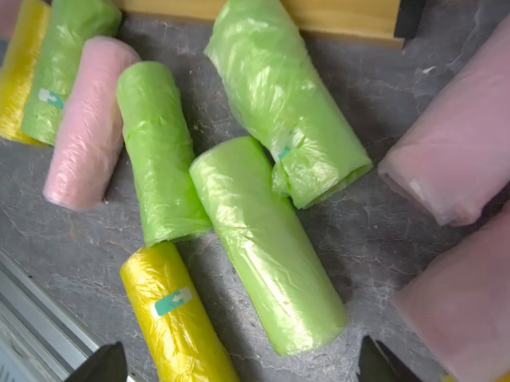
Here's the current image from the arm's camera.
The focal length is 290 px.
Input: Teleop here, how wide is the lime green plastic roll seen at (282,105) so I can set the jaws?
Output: about 6.0 cm
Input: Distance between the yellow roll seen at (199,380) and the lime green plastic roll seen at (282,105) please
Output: about 18.2 cm
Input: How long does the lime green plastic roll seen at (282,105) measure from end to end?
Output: about 14.4 cm
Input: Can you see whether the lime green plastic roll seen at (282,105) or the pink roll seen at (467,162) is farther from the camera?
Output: the lime green plastic roll
